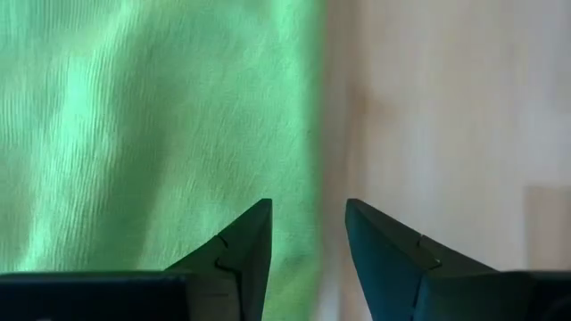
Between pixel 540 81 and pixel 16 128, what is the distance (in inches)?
9.99

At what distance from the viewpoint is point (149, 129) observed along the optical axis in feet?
0.42

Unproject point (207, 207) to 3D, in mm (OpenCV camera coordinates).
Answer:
(-36, 20, 128)

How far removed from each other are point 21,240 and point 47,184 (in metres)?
0.02

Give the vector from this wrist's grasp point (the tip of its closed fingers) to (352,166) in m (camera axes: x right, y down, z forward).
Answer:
(0.021, -0.018, 0.027)

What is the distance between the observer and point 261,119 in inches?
5.31

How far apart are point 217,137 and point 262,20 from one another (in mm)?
60

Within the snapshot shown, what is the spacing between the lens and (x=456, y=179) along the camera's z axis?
0.14 meters

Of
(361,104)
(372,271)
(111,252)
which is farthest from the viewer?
(361,104)

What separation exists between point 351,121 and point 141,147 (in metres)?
0.10

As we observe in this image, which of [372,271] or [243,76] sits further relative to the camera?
[243,76]

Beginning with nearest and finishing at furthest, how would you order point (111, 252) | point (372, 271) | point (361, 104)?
point (372, 271) < point (111, 252) < point (361, 104)

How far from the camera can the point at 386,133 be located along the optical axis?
0.14 meters

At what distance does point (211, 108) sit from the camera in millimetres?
134

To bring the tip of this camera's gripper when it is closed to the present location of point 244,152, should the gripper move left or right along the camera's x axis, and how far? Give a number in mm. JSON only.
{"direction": "left", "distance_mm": 30}

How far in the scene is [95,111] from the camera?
12.3 centimetres

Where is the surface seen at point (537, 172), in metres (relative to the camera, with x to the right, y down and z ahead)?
(0.127, 0.005, 0.145)

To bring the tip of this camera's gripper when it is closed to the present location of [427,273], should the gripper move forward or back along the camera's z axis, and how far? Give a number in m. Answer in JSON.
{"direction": "back", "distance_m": 0.052}

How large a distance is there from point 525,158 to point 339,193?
0.10 meters

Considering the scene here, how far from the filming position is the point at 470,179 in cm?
14.1

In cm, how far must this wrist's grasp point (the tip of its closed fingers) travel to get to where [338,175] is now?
3.2

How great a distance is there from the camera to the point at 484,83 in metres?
0.15

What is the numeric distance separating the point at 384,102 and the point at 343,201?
0.05m

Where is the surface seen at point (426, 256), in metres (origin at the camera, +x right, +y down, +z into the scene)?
(0.031, 0.021, 0.064)

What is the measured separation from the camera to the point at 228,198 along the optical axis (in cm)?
12.9
